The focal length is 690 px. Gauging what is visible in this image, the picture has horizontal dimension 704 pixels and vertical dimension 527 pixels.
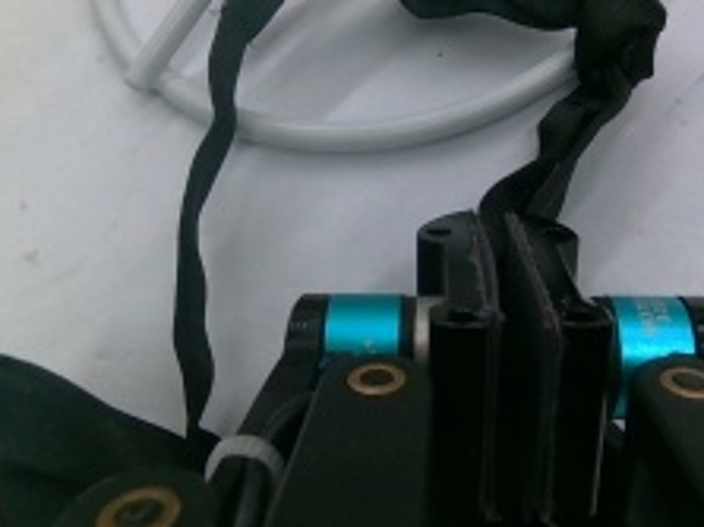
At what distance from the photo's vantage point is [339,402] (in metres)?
0.068

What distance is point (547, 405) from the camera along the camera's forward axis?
0.074 m

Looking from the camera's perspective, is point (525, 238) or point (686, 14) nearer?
point (525, 238)

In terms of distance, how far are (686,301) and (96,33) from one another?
140 mm

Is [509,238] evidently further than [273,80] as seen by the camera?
No

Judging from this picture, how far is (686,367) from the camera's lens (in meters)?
0.070

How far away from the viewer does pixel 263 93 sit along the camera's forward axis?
0.144m

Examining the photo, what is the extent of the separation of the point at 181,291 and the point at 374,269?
0.123ft

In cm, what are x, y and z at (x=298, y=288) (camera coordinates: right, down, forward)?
(-1.0, 0.5, 12.9)

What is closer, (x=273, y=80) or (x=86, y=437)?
(x=86, y=437)

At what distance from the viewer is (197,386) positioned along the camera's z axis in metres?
0.128

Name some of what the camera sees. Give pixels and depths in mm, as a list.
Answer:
- black strap [544, 171]: 101 mm

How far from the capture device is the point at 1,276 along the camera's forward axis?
14.7cm

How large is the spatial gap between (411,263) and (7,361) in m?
0.079

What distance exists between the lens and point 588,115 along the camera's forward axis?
105 mm

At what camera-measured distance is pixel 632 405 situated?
69 millimetres

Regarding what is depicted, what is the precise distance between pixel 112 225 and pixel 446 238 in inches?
3.16

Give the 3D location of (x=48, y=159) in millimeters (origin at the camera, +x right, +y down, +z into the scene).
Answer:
(-64, -22, 153)
